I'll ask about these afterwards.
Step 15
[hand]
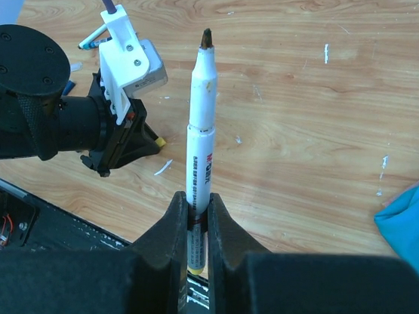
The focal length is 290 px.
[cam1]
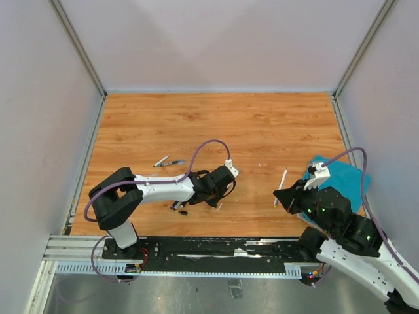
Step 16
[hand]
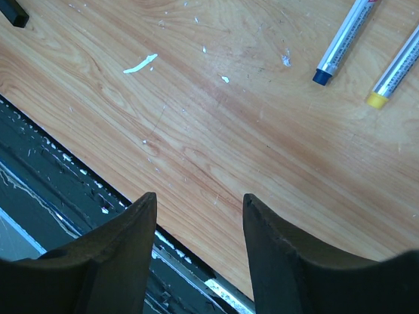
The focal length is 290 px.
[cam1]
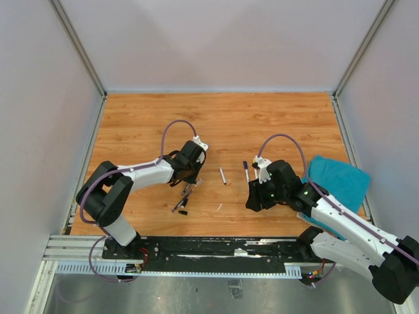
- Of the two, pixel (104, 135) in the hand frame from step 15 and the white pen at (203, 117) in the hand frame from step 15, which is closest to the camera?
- The white pen at (203, 117) in the hand frame from step 15
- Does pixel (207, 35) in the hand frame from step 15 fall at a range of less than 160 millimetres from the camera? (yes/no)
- Yes
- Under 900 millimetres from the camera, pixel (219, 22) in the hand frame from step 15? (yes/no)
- Yes
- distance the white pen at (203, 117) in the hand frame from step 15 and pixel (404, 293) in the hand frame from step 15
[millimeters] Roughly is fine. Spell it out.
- Seventy-five millimetres
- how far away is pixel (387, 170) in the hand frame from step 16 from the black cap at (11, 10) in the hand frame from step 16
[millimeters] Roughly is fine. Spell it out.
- Three hundred twenty-three millimetres
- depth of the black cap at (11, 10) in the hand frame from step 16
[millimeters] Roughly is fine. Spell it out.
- Two hundred fifty-one millimetres
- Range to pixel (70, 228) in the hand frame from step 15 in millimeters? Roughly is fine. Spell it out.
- Four hundred forty-nine millimetres
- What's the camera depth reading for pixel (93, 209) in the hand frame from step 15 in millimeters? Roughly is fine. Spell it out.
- Four hundred thirty-eight millimetres
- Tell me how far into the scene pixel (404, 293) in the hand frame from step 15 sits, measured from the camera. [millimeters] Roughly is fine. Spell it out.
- Thirty-one millimetres
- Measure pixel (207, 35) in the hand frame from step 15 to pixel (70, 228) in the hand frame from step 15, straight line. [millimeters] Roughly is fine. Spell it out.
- Four hundred forty-eight millimetres
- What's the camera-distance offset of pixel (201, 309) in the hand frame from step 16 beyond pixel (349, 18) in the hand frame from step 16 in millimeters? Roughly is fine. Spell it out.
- Ninety-four millimetres
